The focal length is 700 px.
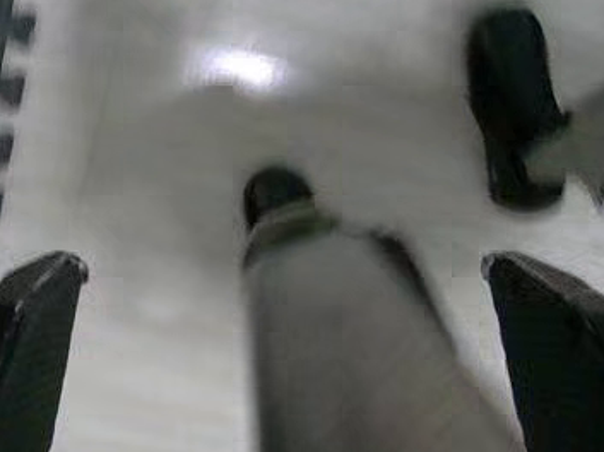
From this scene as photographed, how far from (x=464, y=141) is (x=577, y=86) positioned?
0.116 metres

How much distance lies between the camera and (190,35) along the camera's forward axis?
1.977 feet

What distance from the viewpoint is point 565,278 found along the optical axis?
10.1 cm

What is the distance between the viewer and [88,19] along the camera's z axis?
0.587 m

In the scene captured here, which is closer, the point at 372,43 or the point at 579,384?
the point at 579,384

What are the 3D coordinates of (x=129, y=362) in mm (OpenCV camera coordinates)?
(-162, 127, 654)

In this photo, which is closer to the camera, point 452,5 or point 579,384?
point 579,384

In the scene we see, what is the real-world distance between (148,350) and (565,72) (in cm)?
46.9

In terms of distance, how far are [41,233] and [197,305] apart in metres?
0.157

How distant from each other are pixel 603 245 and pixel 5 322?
0.701 metres

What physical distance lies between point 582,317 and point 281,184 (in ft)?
1.758

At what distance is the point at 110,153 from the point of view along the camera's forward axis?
62.2 cm

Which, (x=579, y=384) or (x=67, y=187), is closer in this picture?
(x=579, y=384)

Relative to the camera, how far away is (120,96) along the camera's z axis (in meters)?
0.611

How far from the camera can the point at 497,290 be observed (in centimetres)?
11.8

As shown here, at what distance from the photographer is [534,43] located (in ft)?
1.951

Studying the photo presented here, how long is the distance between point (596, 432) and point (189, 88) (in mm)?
564

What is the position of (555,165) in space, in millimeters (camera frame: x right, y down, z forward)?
(198, -49, 566)

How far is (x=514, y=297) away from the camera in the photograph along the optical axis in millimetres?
111

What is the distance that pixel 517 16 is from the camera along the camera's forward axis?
601 millimetres

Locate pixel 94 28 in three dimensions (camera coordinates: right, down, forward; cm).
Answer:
(-18.2, -17.4, 59.0)
